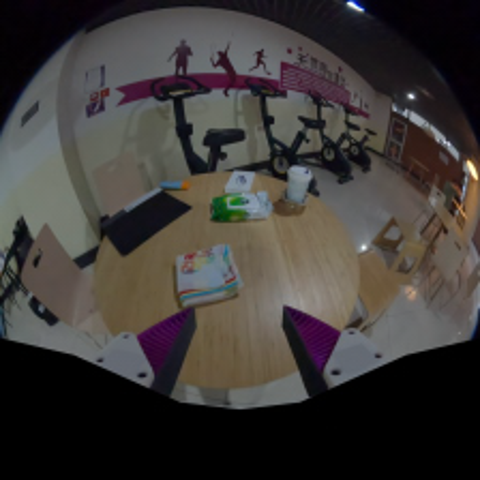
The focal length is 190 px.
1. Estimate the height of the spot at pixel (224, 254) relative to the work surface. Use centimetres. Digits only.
4.6
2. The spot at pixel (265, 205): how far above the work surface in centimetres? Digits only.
4.0
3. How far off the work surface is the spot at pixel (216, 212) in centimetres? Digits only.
2.0
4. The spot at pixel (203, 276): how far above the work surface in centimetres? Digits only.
3.5
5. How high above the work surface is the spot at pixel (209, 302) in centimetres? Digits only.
0.0
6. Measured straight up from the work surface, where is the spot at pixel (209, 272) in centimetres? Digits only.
3.5
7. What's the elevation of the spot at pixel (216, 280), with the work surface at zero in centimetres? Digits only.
3.6
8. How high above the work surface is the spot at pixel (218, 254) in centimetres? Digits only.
4.5
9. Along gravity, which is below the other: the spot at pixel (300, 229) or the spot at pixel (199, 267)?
spot at pixel (300, 229)
